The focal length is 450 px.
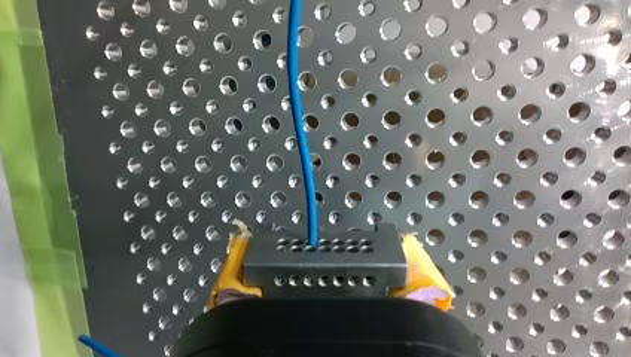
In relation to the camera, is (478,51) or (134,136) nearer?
(478,51)

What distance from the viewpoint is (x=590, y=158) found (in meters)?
0.201

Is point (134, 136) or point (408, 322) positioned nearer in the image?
point (408, 322)

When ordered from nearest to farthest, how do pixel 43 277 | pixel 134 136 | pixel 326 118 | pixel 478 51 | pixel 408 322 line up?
pixel 408 322 → pixel 478 51 → pixel 326 118 → pixel 134 136 → pixel 43 277

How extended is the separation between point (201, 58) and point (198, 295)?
0.442ft

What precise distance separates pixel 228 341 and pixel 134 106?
0.627 ft

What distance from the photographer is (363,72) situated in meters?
0.209

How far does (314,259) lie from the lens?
0.113 m

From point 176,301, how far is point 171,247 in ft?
0.115

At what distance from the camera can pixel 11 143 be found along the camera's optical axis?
25.9 cm

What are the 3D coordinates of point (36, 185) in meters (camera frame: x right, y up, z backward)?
(-0.165, 0.003, -0.264)

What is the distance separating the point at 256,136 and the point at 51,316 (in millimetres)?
191

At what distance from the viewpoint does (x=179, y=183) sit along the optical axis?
9.65 inches

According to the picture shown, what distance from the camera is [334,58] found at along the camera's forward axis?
0.688 ft

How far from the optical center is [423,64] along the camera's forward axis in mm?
203

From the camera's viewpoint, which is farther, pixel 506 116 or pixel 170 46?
pixel 170 46

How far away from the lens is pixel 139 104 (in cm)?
23.6

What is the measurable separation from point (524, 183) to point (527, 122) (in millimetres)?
28

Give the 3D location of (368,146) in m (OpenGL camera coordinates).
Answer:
(0.025, 0.022, -0.220)

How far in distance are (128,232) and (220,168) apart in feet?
0.238

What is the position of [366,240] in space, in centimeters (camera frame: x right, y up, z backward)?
(1.3, -1.3, -12.2)

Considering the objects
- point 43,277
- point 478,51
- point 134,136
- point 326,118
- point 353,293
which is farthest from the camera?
point 43,277

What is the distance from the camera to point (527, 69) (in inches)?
7.76
